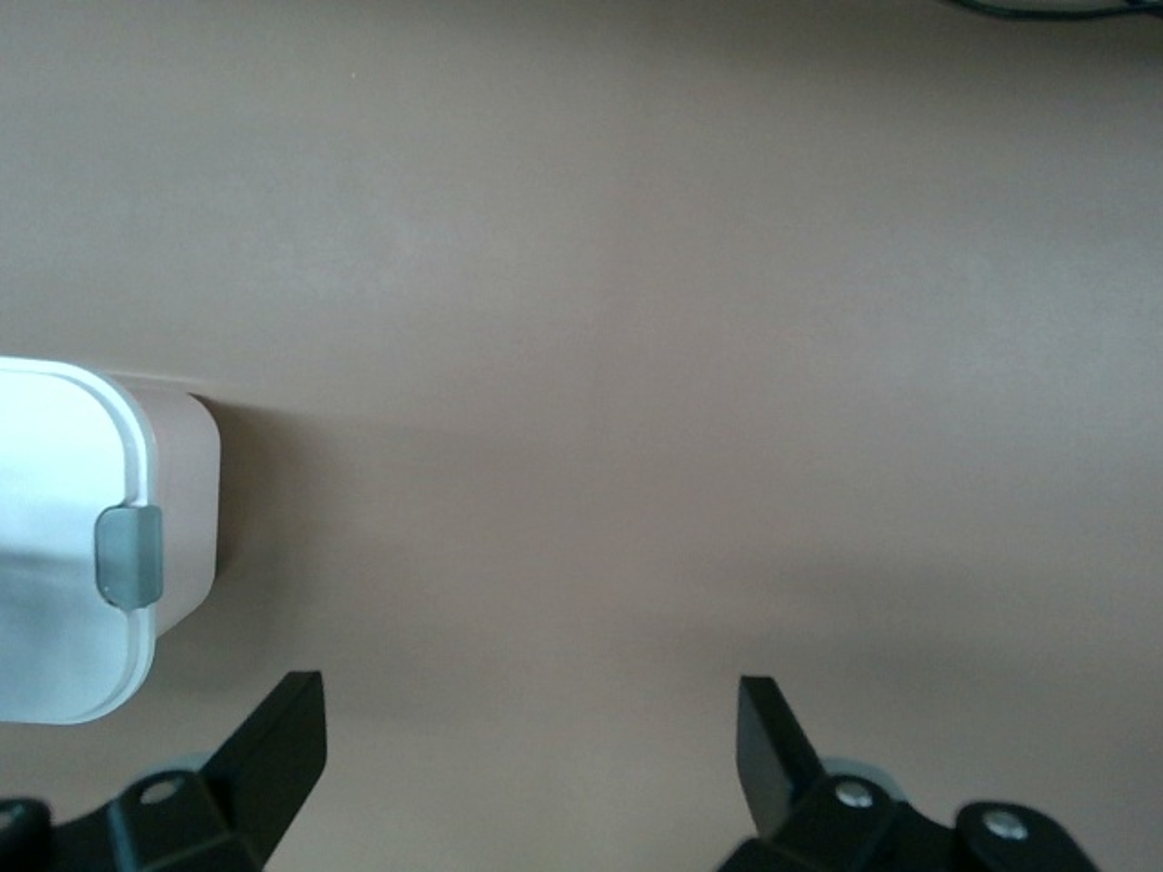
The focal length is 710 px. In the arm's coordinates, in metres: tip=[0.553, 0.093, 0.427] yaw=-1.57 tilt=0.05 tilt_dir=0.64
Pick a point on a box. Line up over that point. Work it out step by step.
Box: pixel (82, 564)
Where the gripper would land: (585, 472)
Error right in the image ≈ -0.318 m
Error up in the image ≈ -0.036 m
Image right, in the arm's axes = (cos(yaw), sin(yaw)) = (cos(-1.57), sin(-1.57)) = (0.001, -1.000)
Image up, in the arm's axes = (-sin(yaw), cos(yaw)) = (1.000, 0.001)
Move = error right · image right + error up · image up = -0.318 · (0.001, -1.000) + (-0.036) · (1.000, 0.001) = (-0.036, 0.318) m
Target = tip + move = (0.553, 0.093) + (-0.036, 0.318) = (0.517, 0.411) m
Length of the move = √((-0.036)² + 0.318²) = 0.320 m
Lined up already (within 0.02 m)? 0.320 ≥ 0.02, so no
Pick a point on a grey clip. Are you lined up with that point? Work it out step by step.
Grey clip: pixel (129, 553)
Where the gripper would land: (585, 472)
Error right in the image ≈ -0.284 m
Error up in the image ≈ -0.028 m
Image right, in the arm's axes = (cos(yaw), sin(yaw)) = (cos(-1.57), sin(-1.57)) = (0.001, -1.000)
Image up, in the arm's axes = (-sin(yaw), cos(yaw)) = (1.000, 0.001)
Move = error right · image right + error up · image up = -0.284 · (0.001, -1.000) + (-0.028) · (1.000, 0.001) = (-0.028, 0.284) m
Target = tip + move = (0.553, 0.093) + (-0.028, 0.284) = (0.525, 0.377) m
Length of the move = √((-0.028)² + 0.284²) = 0.285 m
Lined up (within 0.02 m)? 0.285 ≥ 0.02, so no
